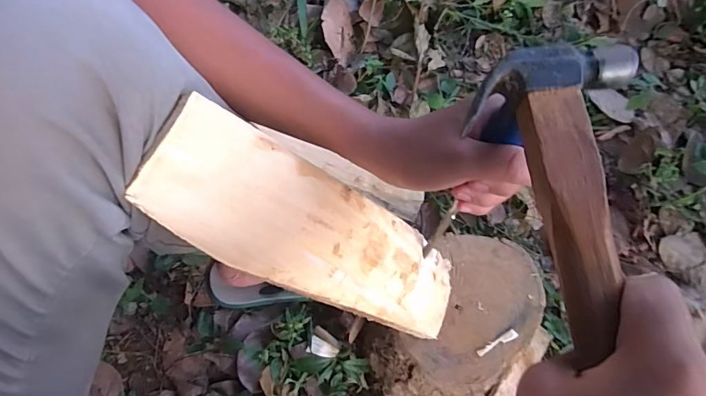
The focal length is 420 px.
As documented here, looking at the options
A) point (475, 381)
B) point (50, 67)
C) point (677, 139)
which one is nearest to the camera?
point (50, 67)

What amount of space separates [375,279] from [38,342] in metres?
0.243

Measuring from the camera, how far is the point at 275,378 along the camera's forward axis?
0.544 m

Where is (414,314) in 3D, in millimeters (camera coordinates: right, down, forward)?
(62, 118, 417)

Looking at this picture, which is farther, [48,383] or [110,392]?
[110,392]

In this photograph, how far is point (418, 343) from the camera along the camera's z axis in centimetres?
48.2

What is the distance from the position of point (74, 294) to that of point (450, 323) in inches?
15.09

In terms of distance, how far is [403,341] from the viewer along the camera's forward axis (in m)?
0.481

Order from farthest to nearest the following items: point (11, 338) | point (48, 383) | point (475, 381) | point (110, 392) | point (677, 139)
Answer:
point (677, 139)
point (110, 392)
point (475, 381)
point (48, 383)
point (11, 338)

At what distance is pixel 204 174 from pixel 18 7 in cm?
11.1

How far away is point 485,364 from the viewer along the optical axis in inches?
18.61

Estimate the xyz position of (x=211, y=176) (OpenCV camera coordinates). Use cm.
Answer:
(-8.5, -1.3, 24.7)

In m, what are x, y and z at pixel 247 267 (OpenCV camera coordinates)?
(-0.071, 0.047, 0.281)

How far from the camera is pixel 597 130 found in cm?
75.0

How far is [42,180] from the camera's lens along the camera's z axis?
180 millimetres

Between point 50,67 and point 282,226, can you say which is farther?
point 282,226

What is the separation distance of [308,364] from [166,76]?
1.386ft

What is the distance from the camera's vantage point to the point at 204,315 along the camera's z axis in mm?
583

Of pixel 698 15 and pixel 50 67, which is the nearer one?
pixel 50 67

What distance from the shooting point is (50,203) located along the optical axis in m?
0.189

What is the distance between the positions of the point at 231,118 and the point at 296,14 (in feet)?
1.772

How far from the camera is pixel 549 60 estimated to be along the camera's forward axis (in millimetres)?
215

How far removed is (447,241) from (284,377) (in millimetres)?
279
